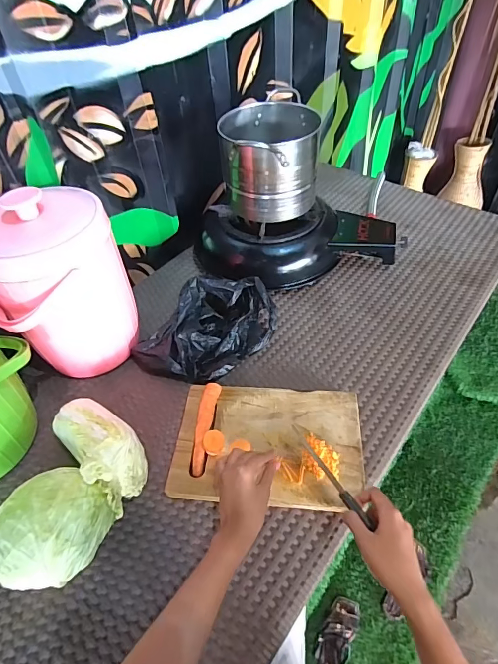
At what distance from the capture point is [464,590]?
47.70 inches

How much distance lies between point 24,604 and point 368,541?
1.513 ft

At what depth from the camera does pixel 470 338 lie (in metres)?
1.698

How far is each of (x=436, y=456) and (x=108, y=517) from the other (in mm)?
1337

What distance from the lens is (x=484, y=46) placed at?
1794 mm

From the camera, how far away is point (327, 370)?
2.479 ft

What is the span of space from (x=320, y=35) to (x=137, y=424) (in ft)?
3.996

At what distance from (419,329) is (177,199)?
64.3 cm

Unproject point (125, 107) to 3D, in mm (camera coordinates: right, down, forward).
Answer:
(-249, -453, 790)

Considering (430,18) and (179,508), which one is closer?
(179,508)

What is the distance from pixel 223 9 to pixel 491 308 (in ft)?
5.365

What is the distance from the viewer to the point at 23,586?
1.583 feet

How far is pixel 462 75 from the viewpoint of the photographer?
2032 mm

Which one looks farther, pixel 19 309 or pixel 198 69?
pixel 198 69

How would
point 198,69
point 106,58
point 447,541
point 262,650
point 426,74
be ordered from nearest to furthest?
point 262,650, point 106,58, point 198,69, point 447,541, point 426,74

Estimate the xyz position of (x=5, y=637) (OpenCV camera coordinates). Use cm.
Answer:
(-31.2, 39.1, 50.1)

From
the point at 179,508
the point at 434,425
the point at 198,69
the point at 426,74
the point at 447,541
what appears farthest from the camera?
the point at 426,74

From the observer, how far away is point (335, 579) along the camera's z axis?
1.228m

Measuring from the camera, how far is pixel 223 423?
2.216 feet

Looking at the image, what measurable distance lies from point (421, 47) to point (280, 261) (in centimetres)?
146.5

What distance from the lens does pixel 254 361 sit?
0.783m

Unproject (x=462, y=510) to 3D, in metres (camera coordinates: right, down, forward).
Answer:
(0.745, 0.622, 1.367)

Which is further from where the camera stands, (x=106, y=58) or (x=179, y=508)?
(x=106, y=58)
